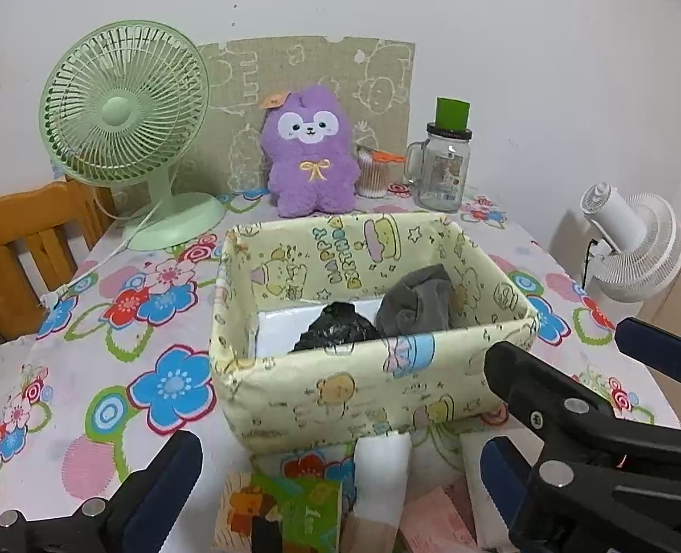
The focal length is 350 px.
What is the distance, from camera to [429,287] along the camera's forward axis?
0.885 feet

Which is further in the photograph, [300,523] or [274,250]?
[274,250]

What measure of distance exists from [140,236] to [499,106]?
680 millimetres

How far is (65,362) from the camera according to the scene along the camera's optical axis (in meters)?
0.27

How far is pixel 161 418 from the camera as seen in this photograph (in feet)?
0.76

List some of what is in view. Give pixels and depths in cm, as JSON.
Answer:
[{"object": "grey sock", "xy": [415, 302], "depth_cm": 25.4}, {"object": "pink pack", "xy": [438, 524], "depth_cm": 16.6}, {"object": "white roll", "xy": [381, 479], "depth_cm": 18.6}, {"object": "purple plush", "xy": [310, 155], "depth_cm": 48.9}, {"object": "yellow cartoon-print fabric box", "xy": [364, 393], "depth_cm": 17.7}, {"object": "cotton-swab cup", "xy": [373, 177], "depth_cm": 57.0}]

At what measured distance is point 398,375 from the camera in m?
0.17

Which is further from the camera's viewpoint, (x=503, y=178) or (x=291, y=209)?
(x=503, y=178)

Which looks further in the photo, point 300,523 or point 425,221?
point 425,221

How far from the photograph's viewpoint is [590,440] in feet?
0.18

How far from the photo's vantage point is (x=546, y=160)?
2.193 ft

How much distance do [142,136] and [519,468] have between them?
43.9 cm

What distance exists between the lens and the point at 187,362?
0.28m

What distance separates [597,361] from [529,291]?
0.12 metres

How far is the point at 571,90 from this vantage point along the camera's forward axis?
57.4cm

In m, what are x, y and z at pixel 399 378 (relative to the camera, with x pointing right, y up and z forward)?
(0.031, -0.053, 0.176)

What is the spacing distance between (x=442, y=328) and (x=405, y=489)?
5.04 inches

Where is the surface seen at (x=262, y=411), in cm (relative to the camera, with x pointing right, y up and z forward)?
(-4.0, -6.8, 16.6)
